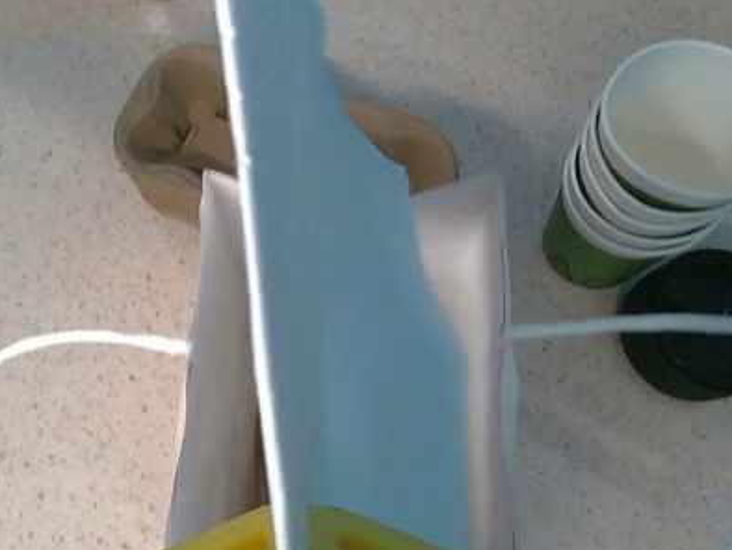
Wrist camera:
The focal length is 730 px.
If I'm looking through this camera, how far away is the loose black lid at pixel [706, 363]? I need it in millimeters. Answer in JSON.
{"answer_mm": 467}
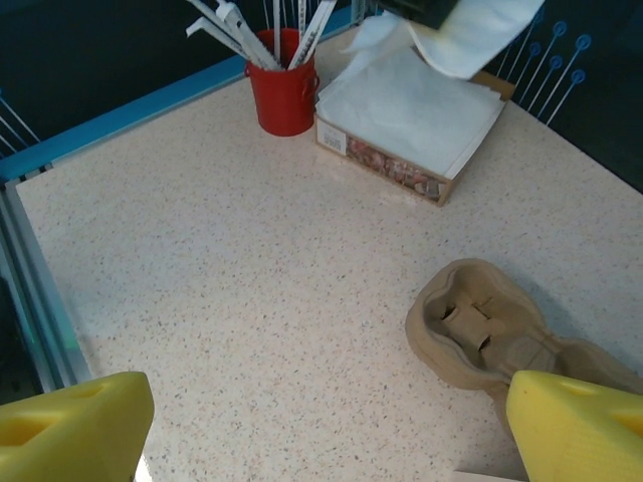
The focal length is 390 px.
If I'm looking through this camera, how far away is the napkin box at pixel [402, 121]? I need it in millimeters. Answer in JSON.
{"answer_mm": 565}
